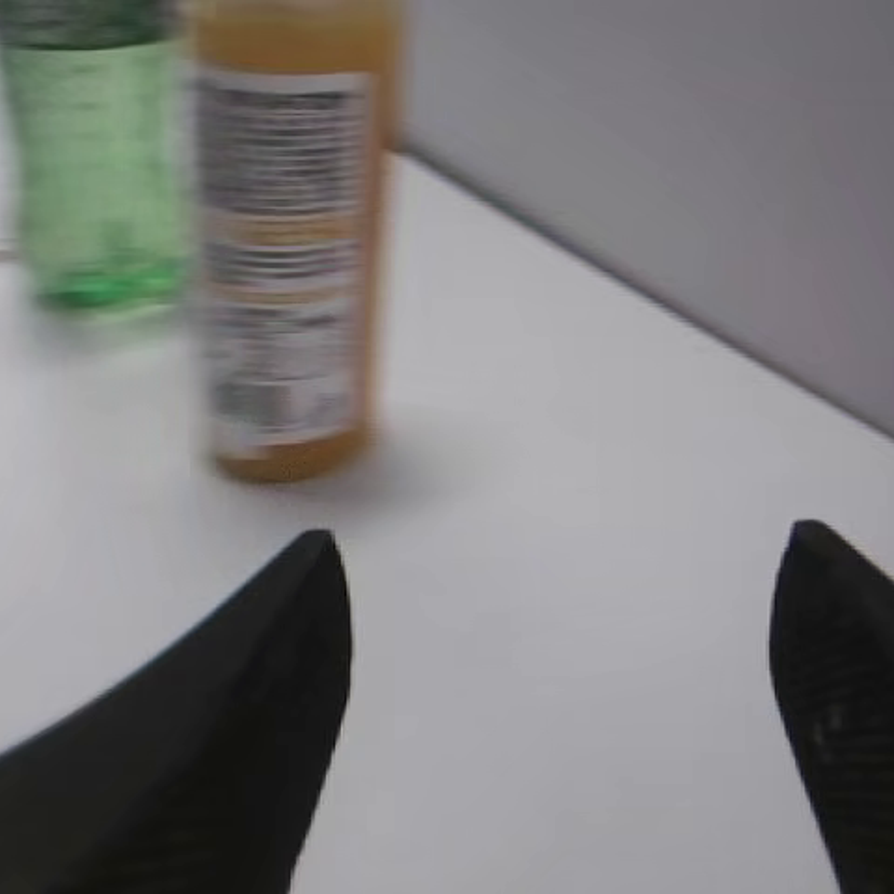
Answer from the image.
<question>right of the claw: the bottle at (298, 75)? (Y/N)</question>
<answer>N</answer>
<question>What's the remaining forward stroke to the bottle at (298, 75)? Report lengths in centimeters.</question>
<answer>About 12.5 cm</answer>
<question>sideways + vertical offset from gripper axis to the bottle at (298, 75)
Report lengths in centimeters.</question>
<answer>5.9 cm to the left, then 5.7 cm up</answer>
